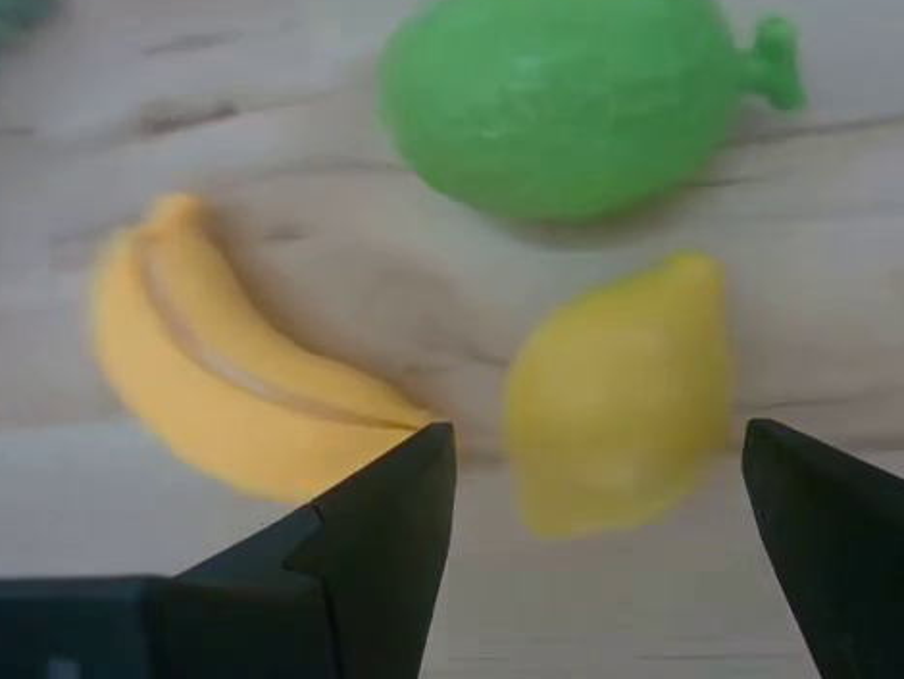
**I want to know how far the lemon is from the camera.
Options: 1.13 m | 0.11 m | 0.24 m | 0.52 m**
0.11 m

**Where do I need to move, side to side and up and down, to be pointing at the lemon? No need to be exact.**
right by 0.00 m, up by 0.01 m

